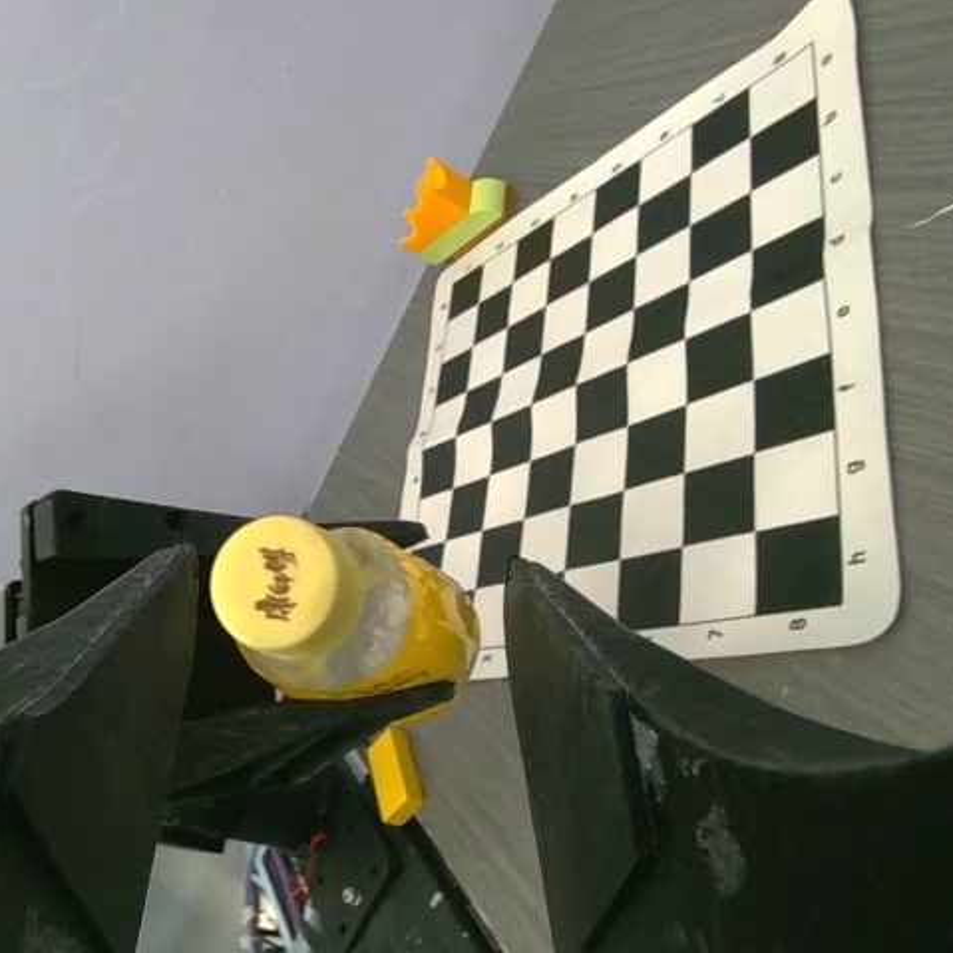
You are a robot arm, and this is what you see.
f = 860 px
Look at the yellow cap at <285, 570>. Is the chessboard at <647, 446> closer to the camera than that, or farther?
Farther
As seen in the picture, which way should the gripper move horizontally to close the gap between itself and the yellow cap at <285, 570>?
Left
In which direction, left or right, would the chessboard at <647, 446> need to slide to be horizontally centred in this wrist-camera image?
Left
